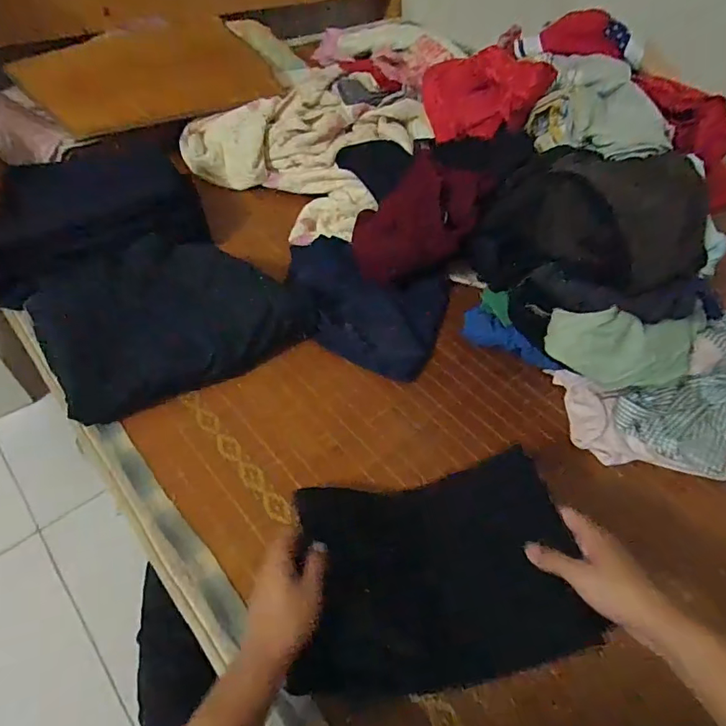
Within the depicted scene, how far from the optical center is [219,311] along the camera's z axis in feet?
2.62

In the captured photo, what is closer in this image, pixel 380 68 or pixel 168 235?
pixel 168 235

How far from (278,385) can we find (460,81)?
751 mm

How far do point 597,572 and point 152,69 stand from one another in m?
1.36

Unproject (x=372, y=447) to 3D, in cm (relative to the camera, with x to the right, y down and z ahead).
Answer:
(1.4, 12.6, 71.7)

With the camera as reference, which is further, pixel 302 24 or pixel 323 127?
pixel 302 24

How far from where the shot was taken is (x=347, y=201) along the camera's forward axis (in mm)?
1049

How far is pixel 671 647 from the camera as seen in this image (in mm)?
399

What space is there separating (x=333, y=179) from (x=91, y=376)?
683mm

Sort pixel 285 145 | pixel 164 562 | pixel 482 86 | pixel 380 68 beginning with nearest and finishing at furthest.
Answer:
pixel 164 562 < pixel 482 86 < pixel 285 145 < pixel 380 68

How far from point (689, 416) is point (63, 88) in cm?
137.8

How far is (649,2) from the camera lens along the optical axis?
155.0 centimetres

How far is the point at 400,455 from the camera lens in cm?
71.2

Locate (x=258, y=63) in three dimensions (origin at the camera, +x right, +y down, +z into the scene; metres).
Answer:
(-0.286, -0.822, 1.317)

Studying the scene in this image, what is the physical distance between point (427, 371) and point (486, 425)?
0.450ft

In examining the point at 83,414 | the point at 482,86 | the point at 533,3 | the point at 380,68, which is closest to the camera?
the point at 83,414

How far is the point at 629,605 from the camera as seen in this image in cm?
42.6

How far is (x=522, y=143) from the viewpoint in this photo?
39.15 inches

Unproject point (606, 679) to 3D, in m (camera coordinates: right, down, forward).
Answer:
(0.253, 0.328, 0.497)

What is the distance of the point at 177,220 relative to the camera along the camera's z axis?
92.3 centimetres

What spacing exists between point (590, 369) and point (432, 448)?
249 millimetres

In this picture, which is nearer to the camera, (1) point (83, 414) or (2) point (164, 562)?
(2) point (164, 562)

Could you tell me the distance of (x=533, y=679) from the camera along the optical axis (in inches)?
20.47
